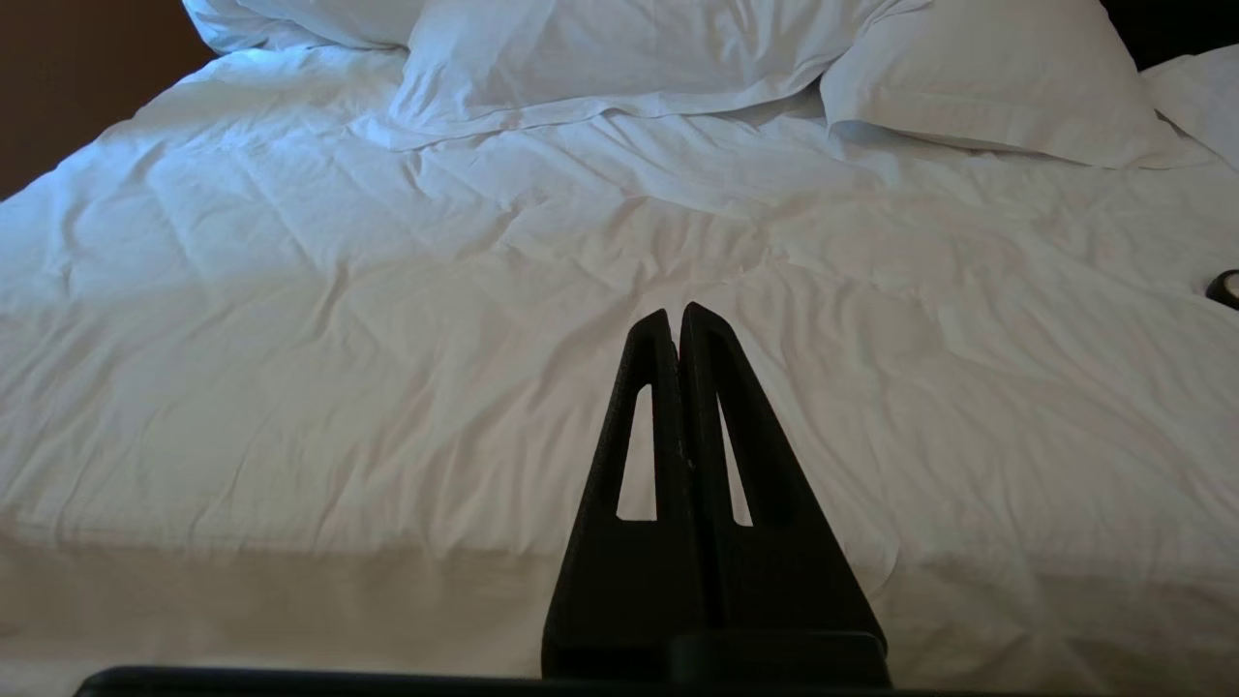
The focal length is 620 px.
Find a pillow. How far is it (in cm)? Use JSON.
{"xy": [995, 74], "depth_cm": 76.5}
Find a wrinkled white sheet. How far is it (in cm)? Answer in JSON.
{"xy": [316, 313], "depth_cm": 60.4}
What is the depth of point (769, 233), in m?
0.69
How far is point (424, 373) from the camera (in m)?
0.54
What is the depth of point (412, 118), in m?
0.90
